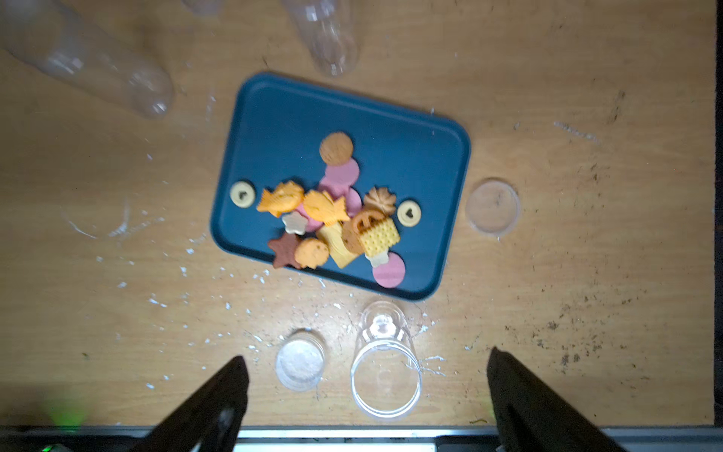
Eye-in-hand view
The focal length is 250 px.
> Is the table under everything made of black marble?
No, it looks like light brown wood.
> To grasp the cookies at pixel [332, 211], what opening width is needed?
Around 3.3 centimeters.
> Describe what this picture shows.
A robot's gripper camera looks down at a wooden table with a blue tray holding a pile of small cookie- and cracker-like pieces, with clear containers around it.
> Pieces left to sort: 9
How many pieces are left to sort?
There are 9 pieces left to sort.
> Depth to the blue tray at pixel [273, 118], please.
Around 33.6 centimeters.
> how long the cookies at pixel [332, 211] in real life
Around 6.1 centimeters.
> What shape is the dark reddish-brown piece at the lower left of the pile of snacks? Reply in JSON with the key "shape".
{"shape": "star"}
